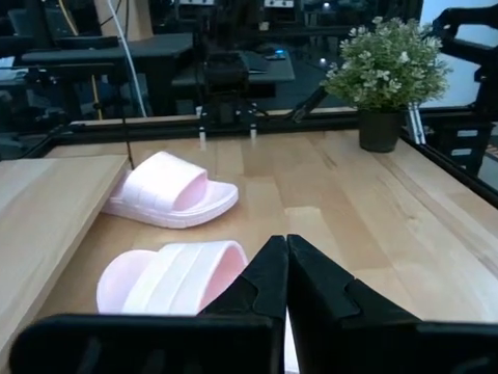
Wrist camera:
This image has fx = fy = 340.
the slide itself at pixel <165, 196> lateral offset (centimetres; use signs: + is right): -11.9
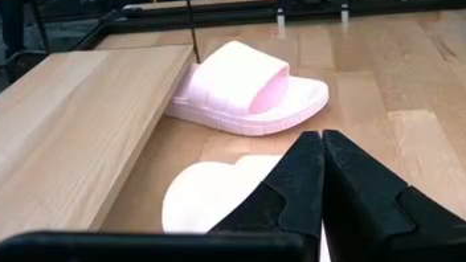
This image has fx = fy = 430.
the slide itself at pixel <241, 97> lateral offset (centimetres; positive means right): -5.2
